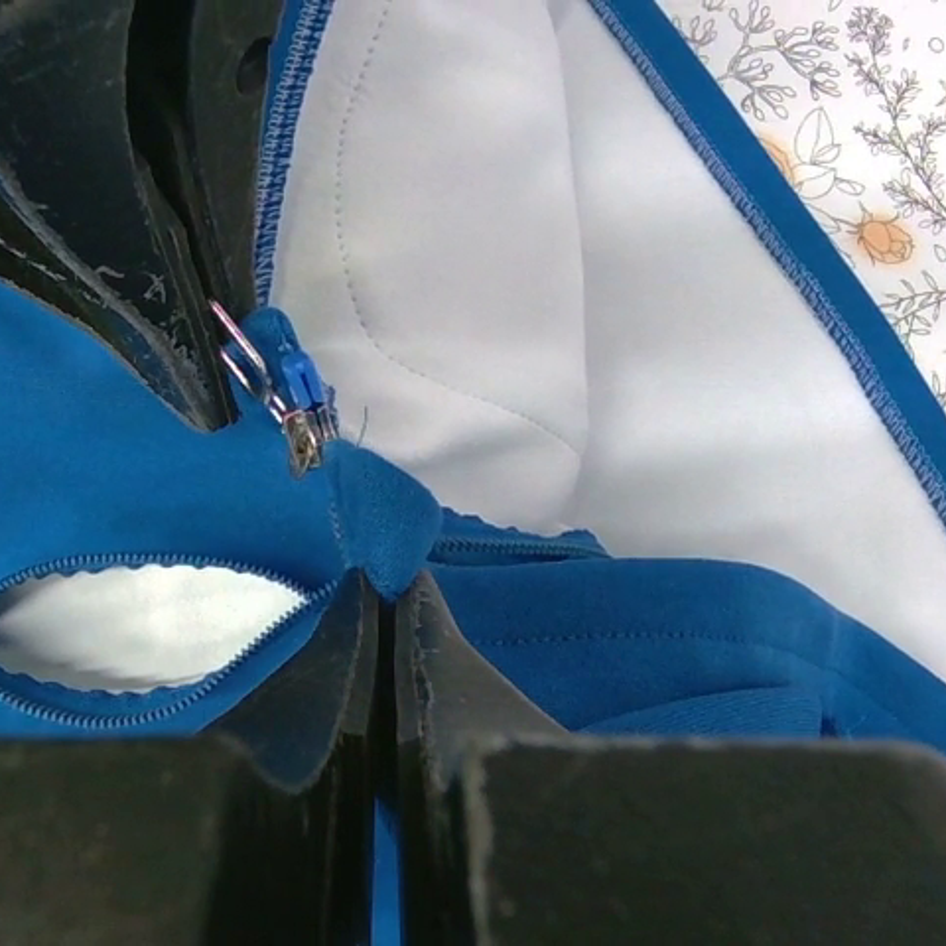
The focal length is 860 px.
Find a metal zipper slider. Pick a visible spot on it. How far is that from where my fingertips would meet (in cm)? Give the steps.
Where the fingertips would meet: pixel (387, 588), depth ≈ 14.9 cm
Metal zipper slider: pixel (300, 405), depth ≈ 15.3 cm
Ahead = object depth - fingertip depth = 15.3 - 14.9 = 0.4 cm
Right of the fingertips ≈ -1.6 cm
Down from the fingertips ≈ -3.2 cm
Distance = √(ahead² + right² + down²) = √(0.4² + (-1.6)² + (-3.2)²) = 3.6 cm
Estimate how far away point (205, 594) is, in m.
0.290
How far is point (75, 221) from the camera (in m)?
0.114
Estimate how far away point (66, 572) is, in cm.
27.6
